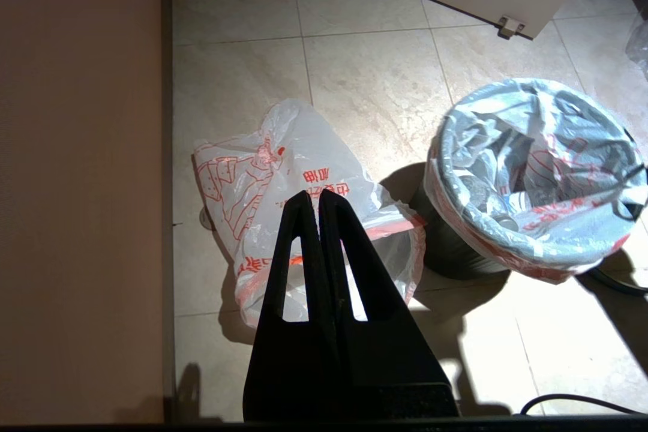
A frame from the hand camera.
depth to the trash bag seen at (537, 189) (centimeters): 54.4
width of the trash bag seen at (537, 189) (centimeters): 24.0
